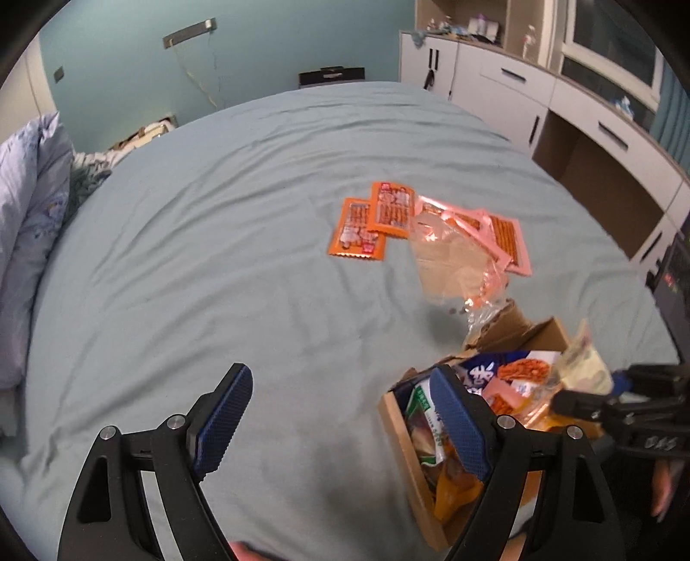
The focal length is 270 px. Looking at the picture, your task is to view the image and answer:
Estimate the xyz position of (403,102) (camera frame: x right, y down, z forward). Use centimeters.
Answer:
(17.3, -53.5, 59.0)

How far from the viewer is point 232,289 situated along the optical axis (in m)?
0.28

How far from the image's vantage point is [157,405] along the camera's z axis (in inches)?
8.16

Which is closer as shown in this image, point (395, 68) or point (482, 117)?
point (482, 117)

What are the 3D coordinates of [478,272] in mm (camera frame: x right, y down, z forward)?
(94, -14, 166)

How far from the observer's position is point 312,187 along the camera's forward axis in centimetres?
36.8

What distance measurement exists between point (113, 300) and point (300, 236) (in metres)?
0.29

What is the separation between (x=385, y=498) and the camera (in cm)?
16.9

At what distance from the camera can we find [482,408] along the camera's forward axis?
0.251 ft

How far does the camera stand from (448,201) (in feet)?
1.12

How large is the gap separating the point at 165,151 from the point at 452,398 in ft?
2.64

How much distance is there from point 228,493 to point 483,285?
0.870 ft

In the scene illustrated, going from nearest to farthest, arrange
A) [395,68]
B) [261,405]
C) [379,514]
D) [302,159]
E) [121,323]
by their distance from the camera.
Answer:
[379,514]
[261,405]
[121,323]
[302,159]
[395,68]

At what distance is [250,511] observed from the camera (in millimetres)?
161

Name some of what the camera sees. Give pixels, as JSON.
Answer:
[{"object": "clear plastic bag", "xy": [453, 259]}]

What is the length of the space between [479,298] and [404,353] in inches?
3.83

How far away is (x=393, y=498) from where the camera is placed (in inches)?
6.61

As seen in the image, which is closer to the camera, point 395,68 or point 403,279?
point 403,279
